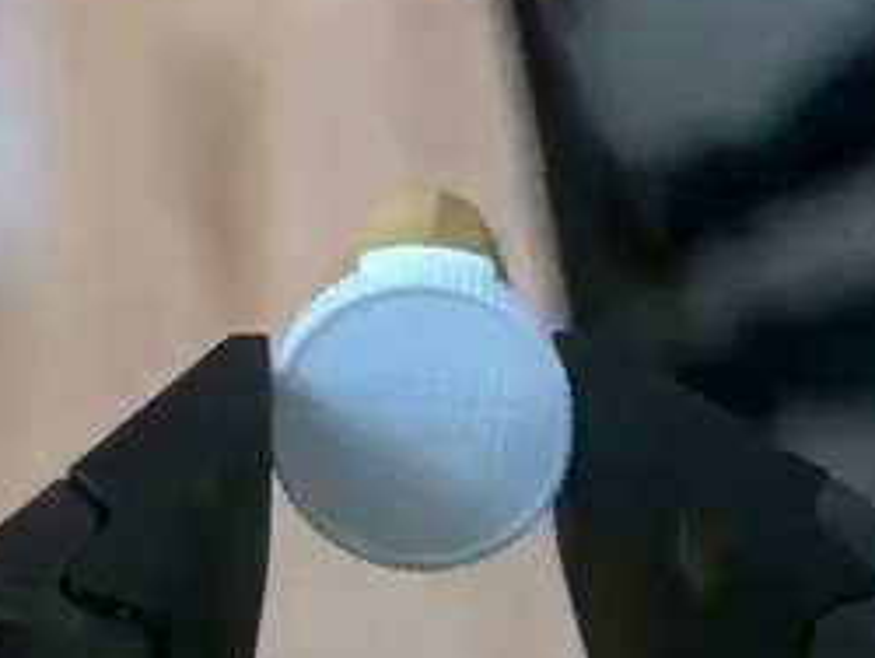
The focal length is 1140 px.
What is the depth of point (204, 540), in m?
0.07
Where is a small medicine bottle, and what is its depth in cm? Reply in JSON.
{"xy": [414, 414], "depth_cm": 9.2}
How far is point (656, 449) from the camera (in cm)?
7.9
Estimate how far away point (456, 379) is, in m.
0.09
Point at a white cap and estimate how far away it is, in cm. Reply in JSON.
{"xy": [295, 428], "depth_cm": 9.3}
